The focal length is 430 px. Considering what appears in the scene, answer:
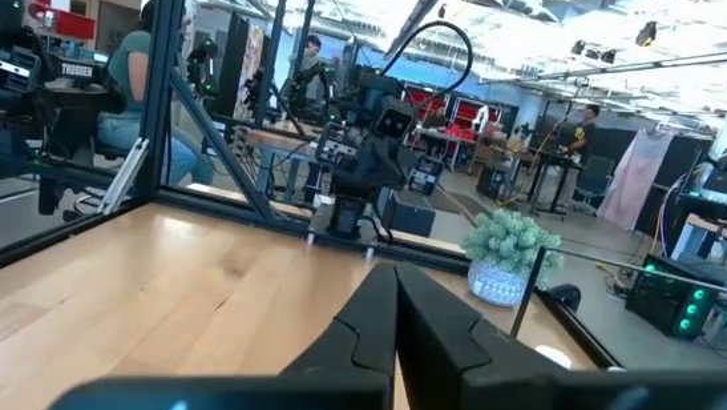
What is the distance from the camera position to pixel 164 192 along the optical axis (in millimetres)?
777

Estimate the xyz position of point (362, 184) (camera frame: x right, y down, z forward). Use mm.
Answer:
(-3, -36, 752)

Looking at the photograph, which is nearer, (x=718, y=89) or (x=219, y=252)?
(x=219, y=252)

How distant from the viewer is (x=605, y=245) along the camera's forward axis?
449.9 centimetres

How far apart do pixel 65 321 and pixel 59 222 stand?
10.20 inches

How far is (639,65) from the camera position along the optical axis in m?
4.850

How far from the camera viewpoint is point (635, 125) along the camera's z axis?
16.736 feet

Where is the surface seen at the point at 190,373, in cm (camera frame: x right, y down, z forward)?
(-14.9, 14.5, 36.5)

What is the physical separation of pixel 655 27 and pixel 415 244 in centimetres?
522.7

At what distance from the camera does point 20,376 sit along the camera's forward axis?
0.315m

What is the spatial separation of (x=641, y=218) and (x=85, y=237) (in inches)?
221.41

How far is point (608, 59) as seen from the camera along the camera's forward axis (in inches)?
195.09

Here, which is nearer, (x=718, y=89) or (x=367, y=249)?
(x=367, y=249)

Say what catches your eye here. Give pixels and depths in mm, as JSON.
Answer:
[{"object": "table", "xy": [189, 285], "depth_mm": 510}]

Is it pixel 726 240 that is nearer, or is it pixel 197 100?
pixel 197 100

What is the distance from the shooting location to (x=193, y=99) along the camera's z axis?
72.5 cm

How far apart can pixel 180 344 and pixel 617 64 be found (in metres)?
5.763

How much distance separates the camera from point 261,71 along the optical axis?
2.757 metres
